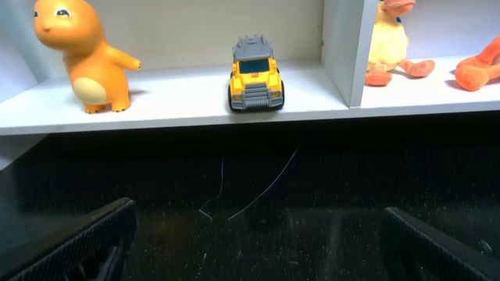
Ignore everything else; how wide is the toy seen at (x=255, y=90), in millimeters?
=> 52
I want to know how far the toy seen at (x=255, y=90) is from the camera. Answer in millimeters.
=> 266
